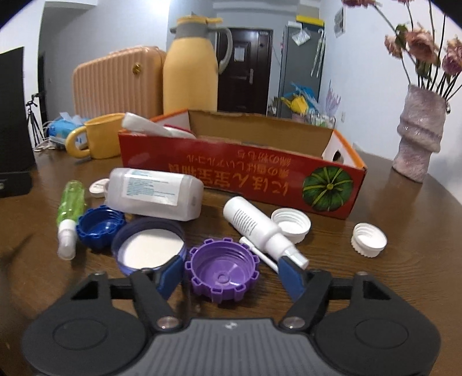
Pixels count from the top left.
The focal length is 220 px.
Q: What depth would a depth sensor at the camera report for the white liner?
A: 18.0 centimeters
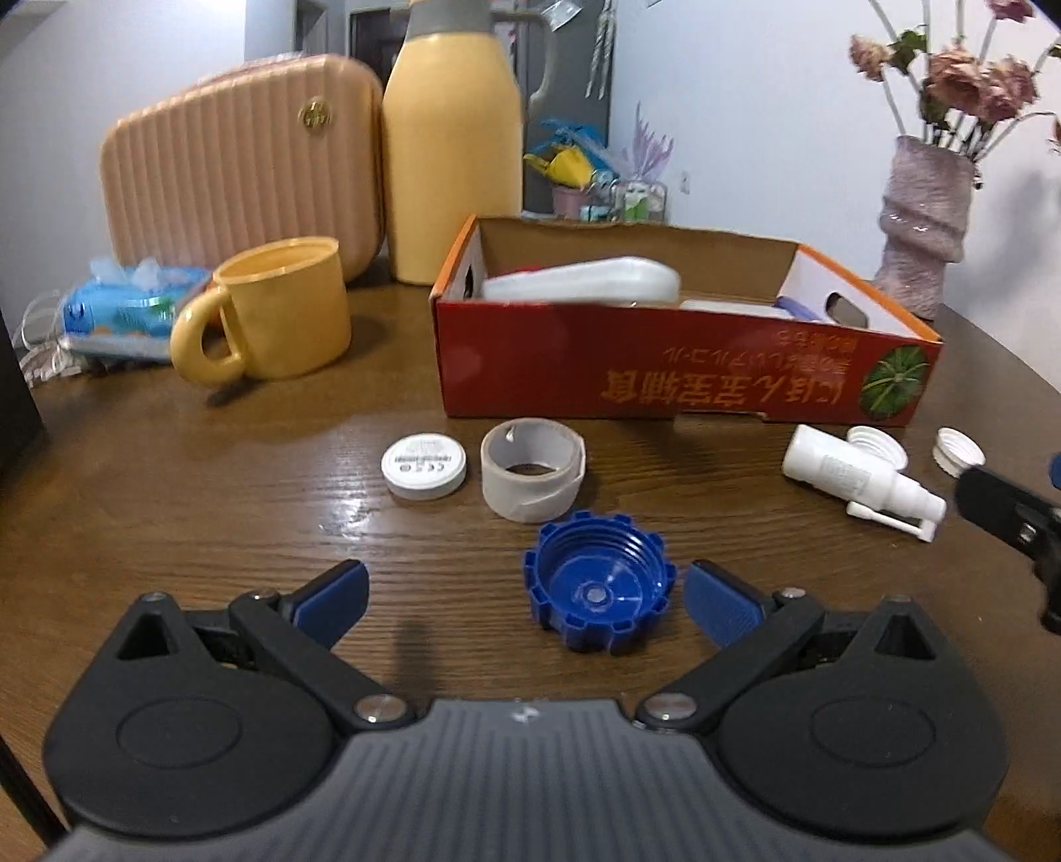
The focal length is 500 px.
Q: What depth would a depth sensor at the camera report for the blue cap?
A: 17.7 centimeters
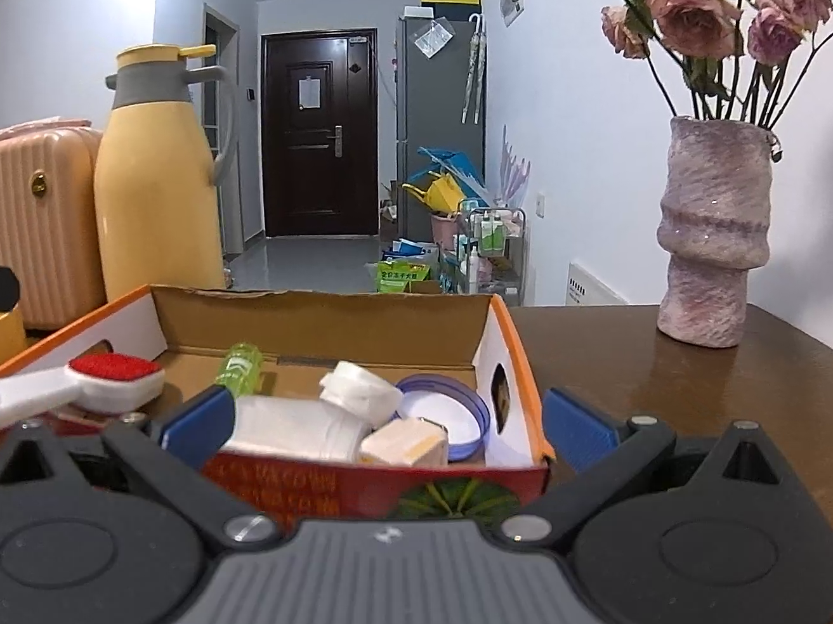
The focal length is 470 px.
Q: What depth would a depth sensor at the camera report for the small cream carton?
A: 23.0 centimeters
